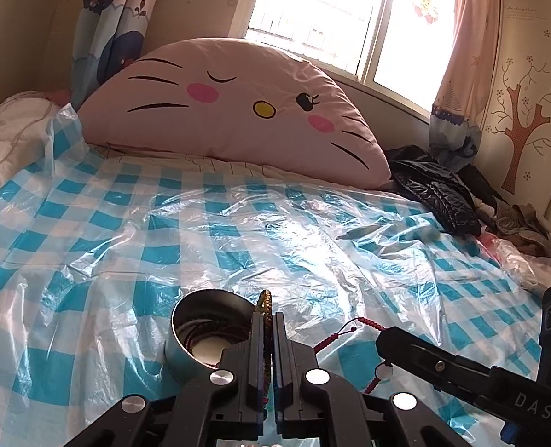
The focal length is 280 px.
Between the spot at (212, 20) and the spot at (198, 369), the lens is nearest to the spot at (198, 369).
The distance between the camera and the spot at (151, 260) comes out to 36.6 cm.
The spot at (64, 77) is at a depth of 75.3 cm.
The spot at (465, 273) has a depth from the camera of 60.1 cm.
